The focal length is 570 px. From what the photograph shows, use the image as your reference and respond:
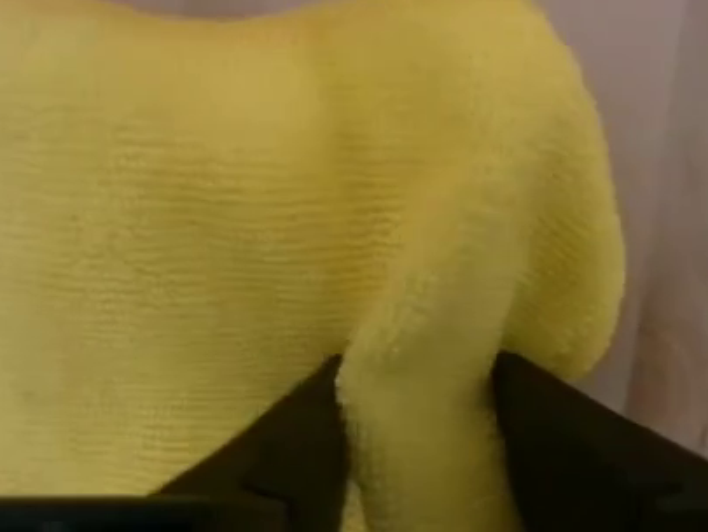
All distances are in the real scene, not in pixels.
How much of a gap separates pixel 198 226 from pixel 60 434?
0.161ft

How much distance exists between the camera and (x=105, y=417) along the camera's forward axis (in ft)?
0.342

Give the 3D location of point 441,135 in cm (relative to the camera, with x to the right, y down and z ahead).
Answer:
(1.3, -2.0, 8.6)

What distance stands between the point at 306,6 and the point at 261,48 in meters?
0.012

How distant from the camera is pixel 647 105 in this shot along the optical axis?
8.5 centimetres

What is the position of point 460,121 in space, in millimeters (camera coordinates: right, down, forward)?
(16, -22, 85)

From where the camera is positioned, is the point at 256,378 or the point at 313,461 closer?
the point at 313,461

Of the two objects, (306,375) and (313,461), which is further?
(306,375)

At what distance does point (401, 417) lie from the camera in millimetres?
90

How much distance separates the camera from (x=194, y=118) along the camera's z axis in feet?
0.302

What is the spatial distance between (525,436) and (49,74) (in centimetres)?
9.6

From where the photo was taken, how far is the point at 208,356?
100mm

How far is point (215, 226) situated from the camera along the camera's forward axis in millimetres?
94

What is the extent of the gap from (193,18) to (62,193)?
0.038m

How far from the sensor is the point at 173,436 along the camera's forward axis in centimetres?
10.3

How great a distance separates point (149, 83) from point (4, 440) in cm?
7.3

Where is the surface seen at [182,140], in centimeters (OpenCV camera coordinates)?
(-2.7, -2.0, 9.2)

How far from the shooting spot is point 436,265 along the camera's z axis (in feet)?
0.282

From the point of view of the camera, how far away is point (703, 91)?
0.083m
